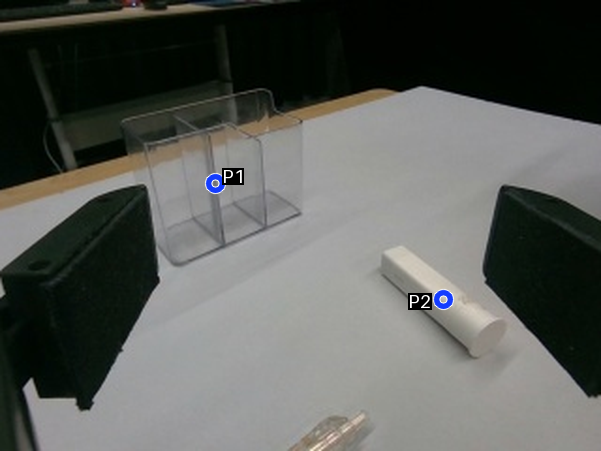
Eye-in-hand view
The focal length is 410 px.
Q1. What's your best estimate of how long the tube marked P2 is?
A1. I'd put the tube marked P2 at 9 centimetres.

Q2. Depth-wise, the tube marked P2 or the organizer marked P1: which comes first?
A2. Closer: the tube

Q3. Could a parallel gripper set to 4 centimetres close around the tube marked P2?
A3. Yes

